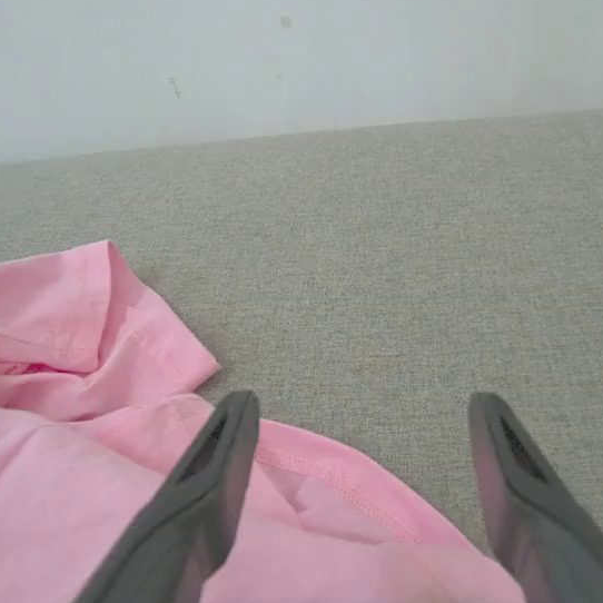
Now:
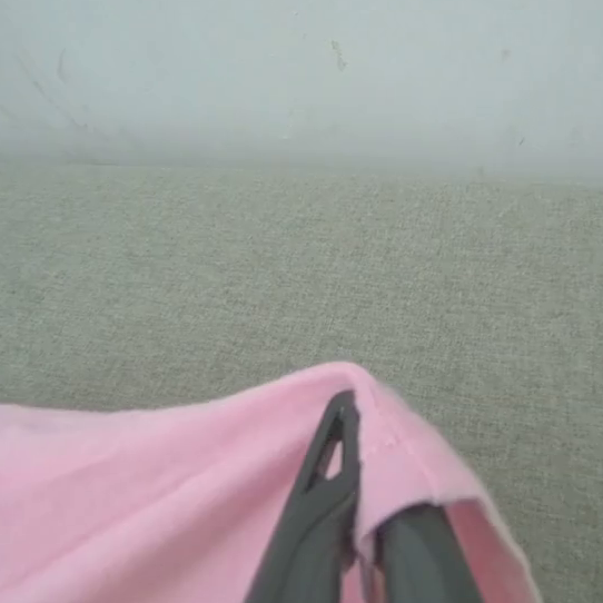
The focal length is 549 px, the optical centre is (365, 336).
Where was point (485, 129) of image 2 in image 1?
[282, 124]
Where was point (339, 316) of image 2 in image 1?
[171, 174]
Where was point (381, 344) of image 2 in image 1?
[193, 179]
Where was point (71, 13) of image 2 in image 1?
out of view
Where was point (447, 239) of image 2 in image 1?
[237, 142]
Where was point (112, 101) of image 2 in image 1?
[16, 134]
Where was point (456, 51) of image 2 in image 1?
[251, 71]
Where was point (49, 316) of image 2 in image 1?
out of view
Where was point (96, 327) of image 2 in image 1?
[18, 201]
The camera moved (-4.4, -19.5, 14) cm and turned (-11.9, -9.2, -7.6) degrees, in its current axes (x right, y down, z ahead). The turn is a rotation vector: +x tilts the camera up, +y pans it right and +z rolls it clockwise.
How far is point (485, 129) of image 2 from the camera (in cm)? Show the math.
Same point in image 1: (282, 124)
Lens distortion: small
Corrected for the turn = (282, 124) rotated by (11.9, 9.2, 7.6) degrees = (406, -23)
Shift in y = -23 − 129 = -152 px
Pixels from centre = -23 − 336 = -359 px
Depth = (focal length × move down − pixels from centre × move ahead) ÷ shift = (549 × (-19.5) − (-359) × 14) ÷ (-152) = (-10705.5 − (-5026)) ÷ (-152) = -5679.5 ÷ (-152) = 37.4 cm
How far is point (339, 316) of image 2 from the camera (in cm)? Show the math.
Same point in image 1: (171, 174)
Lens distortion: small
Corrected for the turn = (171, 174) rotated by (11.9, 9.2, 7.6) degrees = (284, 29)
Shift in y = 29 − 316 = -287 px
Pixels from centre = 29 − 336 = -307 px
Depth = (focal length × move down − pixels from centre × move ahead) ÷ shift = (549 × (-19.5) − (-307) × 14) ÷ (-287) = (-10705.5 − (-4298)) ÷ (-287) = -6407.5 ÷ (-287) = 22.3 cm
